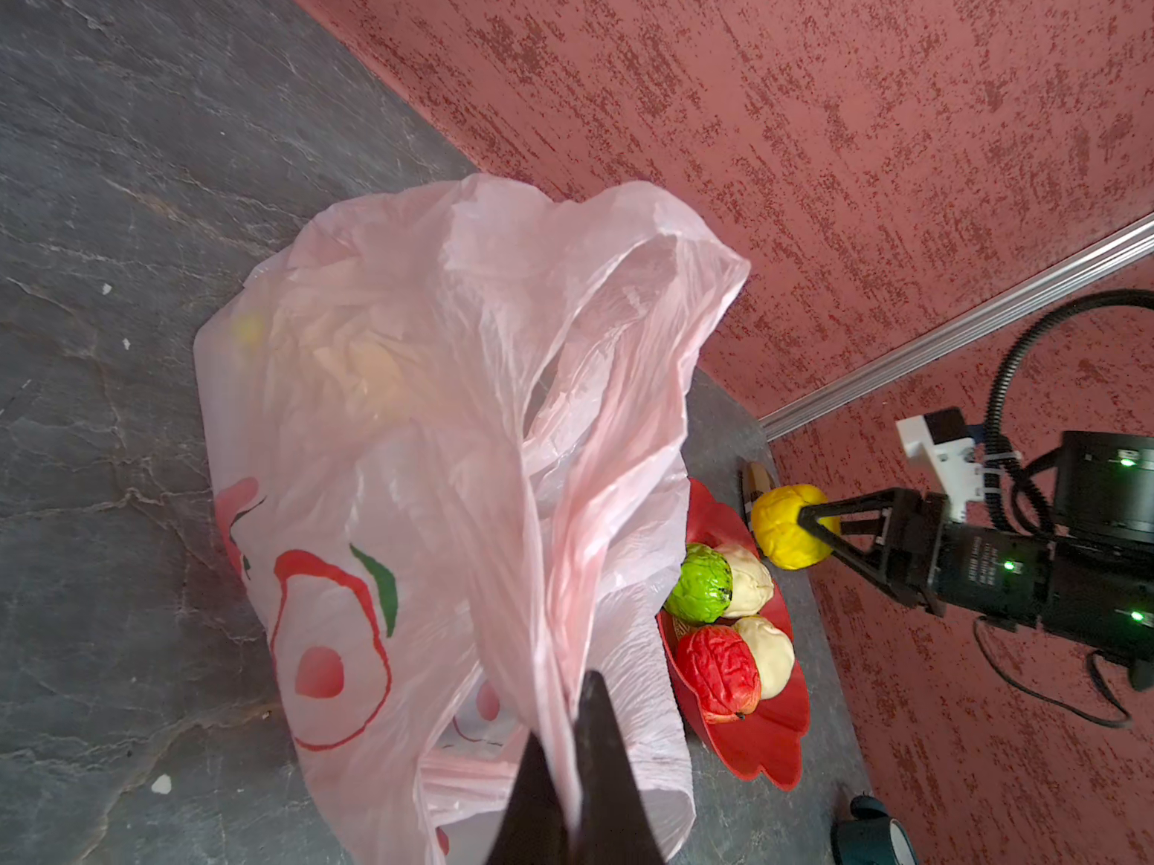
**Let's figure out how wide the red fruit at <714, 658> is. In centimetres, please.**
Maybe 5.9 cm.

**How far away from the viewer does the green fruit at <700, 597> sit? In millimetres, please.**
It's roughly 441 mm from the lens.

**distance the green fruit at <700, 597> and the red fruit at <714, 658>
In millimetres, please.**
approx 47 mm

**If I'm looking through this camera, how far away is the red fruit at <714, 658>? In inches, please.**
16.4 in, roughly.

